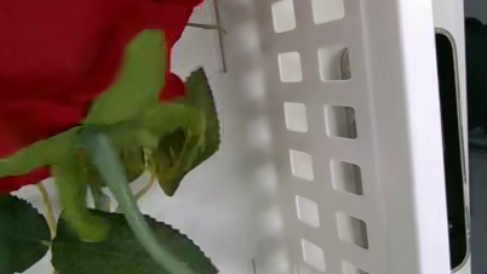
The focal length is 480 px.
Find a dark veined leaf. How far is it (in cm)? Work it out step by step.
Position in the image: (19, 235)
Edges: (15, 197), (25, 270)
Size in pixels = sqrt((25 - 15)^2 + (270 - 197)^2) = 74 px
Physical size ≈ 2.8 cm
Distance from the camera = focal length * physical size / size in pixels = 480 * 2.8 / 74 = 18.2 cm
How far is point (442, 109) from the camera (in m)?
0.296
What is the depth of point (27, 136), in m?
0.128
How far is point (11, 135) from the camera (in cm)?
12.6
